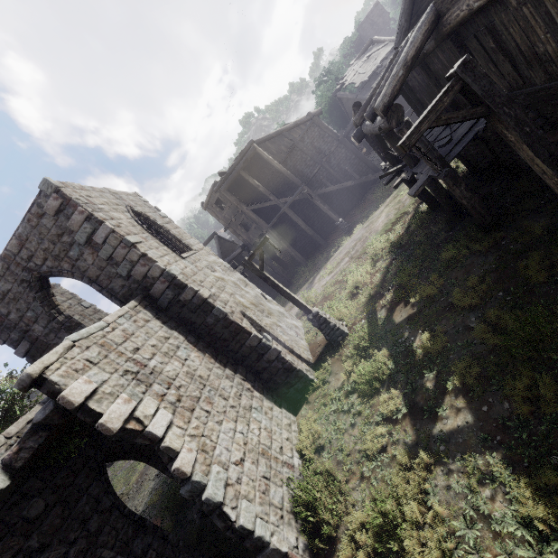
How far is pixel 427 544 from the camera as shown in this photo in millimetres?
4777

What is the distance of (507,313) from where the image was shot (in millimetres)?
6669

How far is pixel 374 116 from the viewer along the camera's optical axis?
991 centimetres

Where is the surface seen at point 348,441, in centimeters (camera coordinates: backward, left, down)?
(-794, -193, 449)

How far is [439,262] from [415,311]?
2.17m

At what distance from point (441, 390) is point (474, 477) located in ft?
6.42

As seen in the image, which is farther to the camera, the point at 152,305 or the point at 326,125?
the point at 326,125

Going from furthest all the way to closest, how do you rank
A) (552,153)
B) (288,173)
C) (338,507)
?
1. (288,173)
2. (338,507)
3. (552,153)

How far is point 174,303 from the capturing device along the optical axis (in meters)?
10.2

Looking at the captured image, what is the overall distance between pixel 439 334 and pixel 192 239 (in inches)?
474

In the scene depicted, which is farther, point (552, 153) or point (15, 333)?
point (15, 333)

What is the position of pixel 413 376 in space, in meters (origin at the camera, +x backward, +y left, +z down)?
(-7.78, -3.65, 2.64)

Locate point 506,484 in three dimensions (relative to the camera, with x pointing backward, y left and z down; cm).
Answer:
(-464, -367, 332)

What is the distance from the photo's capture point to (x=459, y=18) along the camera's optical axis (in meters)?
6.47

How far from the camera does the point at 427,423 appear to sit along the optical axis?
21.4ft

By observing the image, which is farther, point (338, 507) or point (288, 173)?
point (288, 173)

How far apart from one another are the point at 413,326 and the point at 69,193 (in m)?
11.9

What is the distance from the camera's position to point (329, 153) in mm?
25405

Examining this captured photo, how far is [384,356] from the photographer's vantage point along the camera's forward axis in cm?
918

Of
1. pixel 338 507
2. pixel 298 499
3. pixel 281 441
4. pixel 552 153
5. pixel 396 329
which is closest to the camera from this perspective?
pixel 552 153

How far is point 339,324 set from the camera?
40.0 feet

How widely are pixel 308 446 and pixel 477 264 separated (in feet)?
24.4

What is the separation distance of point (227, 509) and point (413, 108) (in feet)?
55.1
